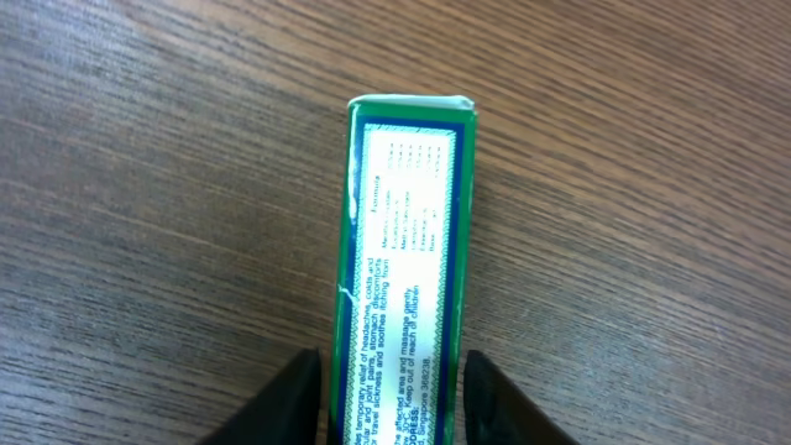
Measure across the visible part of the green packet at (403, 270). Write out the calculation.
Real span ≈ 2.5 cm
Edge pixels: (339, 266), (465, 275)
Span in pixels = √((465 − 339)² + (275 − 266)²) = 126 px
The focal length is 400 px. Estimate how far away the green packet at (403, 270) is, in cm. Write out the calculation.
Depth = focal length × real span / span in pixels = 400 × 2.5 / 126 = 7.9 cm
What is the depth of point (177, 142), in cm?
10.5
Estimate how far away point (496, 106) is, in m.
0.118
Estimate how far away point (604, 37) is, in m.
0.123
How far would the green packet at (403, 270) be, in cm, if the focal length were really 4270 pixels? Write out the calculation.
Depth = focal length × real span / span in pixels = 4270 × 2.5 / 126 = 84.7 cm
